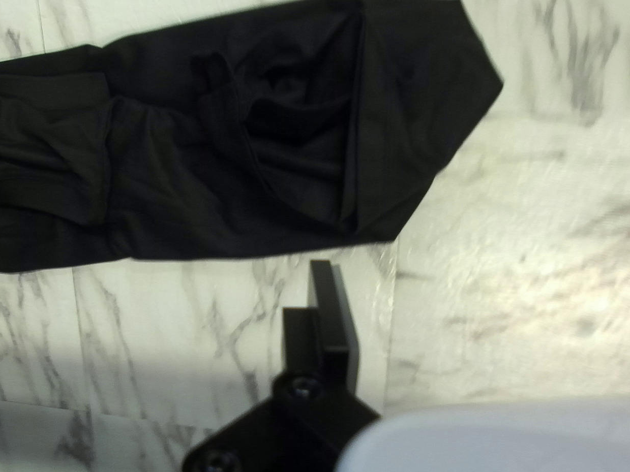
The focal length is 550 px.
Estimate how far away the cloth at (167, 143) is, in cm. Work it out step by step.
True size ≈ 18.8 cm
Edge pixels: (154, 31), (182, 259)
Size in pixels = √((182 − 154)² + (259 − 31)²) = 230 px
Distance = focal length × true size / size in pixels = 550 × 18.8 / 230 = 45.0 cm
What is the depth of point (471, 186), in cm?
43.3
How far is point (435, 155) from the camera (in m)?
0.40
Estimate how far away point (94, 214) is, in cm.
46.9
